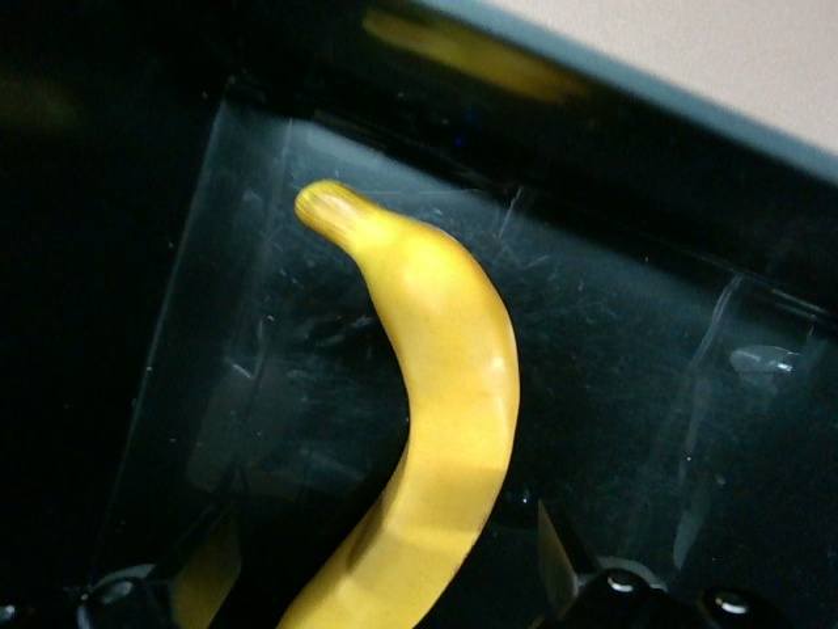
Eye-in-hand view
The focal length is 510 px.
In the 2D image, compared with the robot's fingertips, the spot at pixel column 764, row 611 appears lower.
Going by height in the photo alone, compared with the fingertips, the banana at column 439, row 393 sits higher.
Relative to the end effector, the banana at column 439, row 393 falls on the right.
